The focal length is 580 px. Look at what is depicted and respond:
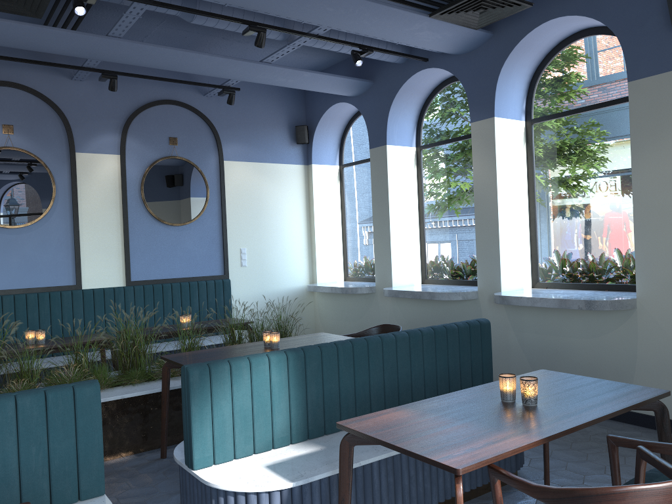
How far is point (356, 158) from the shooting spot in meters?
8.16

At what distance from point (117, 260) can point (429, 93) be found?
4.15 meters

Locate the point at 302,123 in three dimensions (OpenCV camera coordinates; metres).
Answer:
(-0.48, -1.82, 8.23)

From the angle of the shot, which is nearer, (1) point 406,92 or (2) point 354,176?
(1) point 406,92

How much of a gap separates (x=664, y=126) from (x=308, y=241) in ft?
16.1

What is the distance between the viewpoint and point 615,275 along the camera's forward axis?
17.0ft

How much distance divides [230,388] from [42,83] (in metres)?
4.99

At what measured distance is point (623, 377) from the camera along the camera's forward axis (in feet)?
15.2

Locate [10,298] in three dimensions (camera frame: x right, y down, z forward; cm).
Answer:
(-338, 48, 603)

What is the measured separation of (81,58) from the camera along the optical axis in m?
6.55

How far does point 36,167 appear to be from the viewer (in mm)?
6251

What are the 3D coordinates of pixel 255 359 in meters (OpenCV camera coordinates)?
(-0.42, 0.55, 3.01)

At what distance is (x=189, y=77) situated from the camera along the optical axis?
728 cm

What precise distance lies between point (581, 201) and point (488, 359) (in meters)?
2.21

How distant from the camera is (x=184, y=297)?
7.10 m

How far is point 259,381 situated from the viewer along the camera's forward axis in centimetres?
300

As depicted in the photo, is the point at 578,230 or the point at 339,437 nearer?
the point at 339,437

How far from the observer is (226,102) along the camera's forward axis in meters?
7.56

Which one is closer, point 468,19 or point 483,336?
point 483,336

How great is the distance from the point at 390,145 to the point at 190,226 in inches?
105

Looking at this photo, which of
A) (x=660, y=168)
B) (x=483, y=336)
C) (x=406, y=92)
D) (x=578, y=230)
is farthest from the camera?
(x=406, y=92)

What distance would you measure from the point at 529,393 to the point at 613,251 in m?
3.14

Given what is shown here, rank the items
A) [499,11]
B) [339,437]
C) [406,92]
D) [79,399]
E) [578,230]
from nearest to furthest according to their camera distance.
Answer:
[79,399]
[339,437]
[499,11]
[578,230]
[406,92]
